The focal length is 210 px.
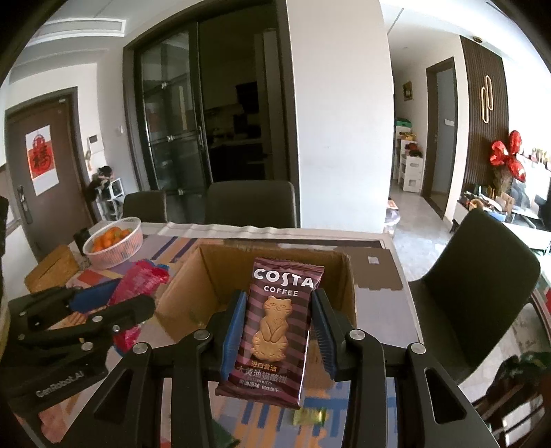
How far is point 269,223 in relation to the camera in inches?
30.34

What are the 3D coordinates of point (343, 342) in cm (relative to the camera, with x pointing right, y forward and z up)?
(2.5, 7.2, -4.0)

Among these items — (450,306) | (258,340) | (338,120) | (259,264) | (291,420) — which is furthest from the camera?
(338,120)

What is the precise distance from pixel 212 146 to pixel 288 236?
1.371 meters

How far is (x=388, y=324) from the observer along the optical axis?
0.328m

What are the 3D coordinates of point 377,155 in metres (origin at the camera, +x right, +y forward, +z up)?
(0.602, 1.124, 0.499)

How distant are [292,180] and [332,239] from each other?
2.757 ft

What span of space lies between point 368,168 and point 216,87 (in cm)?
128.1

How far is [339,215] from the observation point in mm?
1390

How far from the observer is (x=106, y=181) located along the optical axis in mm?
1566

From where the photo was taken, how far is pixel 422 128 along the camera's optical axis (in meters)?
2.458

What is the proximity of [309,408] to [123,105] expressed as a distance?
2.322 metres

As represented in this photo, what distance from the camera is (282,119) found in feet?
4.129

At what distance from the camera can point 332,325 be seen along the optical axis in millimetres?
81

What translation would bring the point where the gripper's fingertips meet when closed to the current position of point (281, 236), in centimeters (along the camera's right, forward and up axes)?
(0.8, 49.9, 4.0)

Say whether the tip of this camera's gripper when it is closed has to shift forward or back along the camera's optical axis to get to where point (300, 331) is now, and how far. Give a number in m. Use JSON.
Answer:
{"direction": "back", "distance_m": 0.026}

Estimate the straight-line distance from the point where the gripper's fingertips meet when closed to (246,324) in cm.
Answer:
3.2

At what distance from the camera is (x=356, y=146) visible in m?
1.133

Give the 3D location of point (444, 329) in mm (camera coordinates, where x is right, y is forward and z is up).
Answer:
(531, 479, -294)

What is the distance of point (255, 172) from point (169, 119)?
2.936 feet

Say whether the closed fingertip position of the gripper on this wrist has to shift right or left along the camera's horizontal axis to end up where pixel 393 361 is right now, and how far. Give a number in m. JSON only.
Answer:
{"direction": "right", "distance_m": 0.042}

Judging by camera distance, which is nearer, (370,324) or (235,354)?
(235,354)

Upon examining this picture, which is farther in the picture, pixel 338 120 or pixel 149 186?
pixel 149 186

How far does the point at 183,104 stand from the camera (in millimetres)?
1326

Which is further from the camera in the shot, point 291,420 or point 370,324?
point 370,324

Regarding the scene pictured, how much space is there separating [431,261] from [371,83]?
4.907 feet

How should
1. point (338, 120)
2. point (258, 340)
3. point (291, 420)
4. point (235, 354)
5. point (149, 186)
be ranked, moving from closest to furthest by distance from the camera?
point (235, 354)
point (258, 340)
point (291, 420)
point (338, 120)
point (149, 186)
